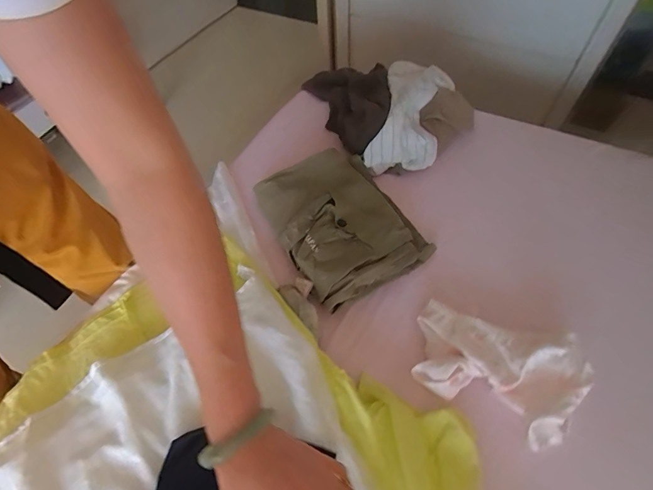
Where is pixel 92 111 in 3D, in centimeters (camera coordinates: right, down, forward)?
(-15.8, -9.0, 24.9)

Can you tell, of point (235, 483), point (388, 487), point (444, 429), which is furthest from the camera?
point (444, 429)

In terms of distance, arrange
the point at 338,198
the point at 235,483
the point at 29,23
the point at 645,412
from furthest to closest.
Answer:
1. the point at 645,412
2. the point at 338,198
3. the point at 235,483
4. the point at 29,23

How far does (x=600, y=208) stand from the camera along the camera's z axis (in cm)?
85.9

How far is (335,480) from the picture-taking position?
30.2 centimetres

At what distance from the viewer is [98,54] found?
0.779 ft

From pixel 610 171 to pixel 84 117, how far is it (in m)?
0.954

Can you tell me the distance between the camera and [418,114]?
69.8 cm

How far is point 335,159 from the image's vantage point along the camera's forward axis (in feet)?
2.259

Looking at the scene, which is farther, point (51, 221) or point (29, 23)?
point (51, 221)

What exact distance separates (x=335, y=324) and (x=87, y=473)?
337 mm

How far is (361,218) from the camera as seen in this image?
0.611 meters

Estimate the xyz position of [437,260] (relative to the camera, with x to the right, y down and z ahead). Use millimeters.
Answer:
(344, 47, 1148)

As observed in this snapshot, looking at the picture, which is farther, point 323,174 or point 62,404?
point 323,174

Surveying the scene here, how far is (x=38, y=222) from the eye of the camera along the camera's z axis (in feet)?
1.589

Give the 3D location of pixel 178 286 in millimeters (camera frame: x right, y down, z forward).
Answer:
(-114, 32, 285)

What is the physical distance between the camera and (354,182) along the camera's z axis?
65.3cm

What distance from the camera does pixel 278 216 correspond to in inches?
25.45

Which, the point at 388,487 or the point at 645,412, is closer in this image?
the point at 388,487

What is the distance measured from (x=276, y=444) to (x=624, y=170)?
2.908 feet

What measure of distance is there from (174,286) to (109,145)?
0.112 metres

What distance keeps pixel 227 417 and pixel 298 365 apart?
17.7 cm

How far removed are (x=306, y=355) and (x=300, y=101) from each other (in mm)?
629
